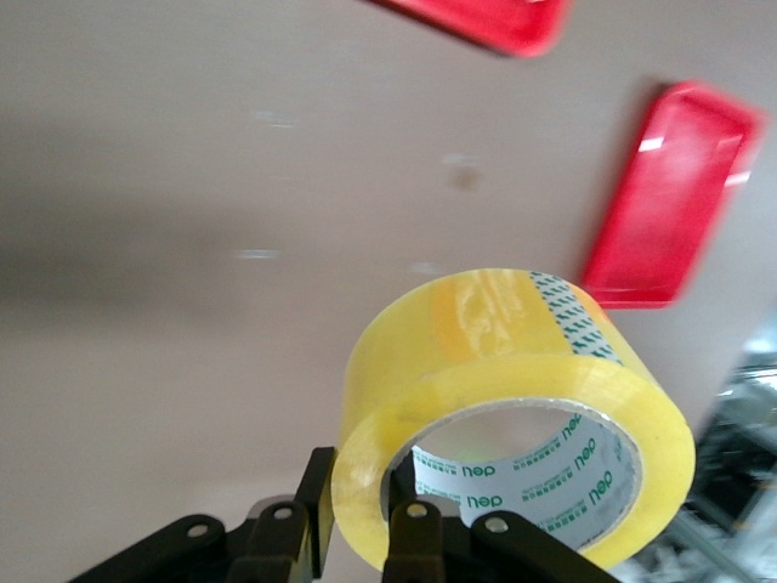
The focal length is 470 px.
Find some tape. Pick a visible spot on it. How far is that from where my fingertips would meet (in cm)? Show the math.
Where the fingertips would meet: at (362, 474), depth ~ 16.4 cm
Tape: at (481, 340), depth ~ 12.5 cm
Forward = object depth - fingertip depth = 12.5 - 16.4 = -3.9 cm
Right of the fingertips ~ 3.4 cm
Down from the fingertips ~ -5.1 cm
Total distance = sqrt(forward**2 + right**2 + down**2) = sqrt((-3.9)**2 + 3.4**2 + (-5.1)**2) = 7.3 cm
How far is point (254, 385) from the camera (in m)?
0.529
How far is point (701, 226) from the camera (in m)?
0.805
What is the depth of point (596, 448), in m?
0.167
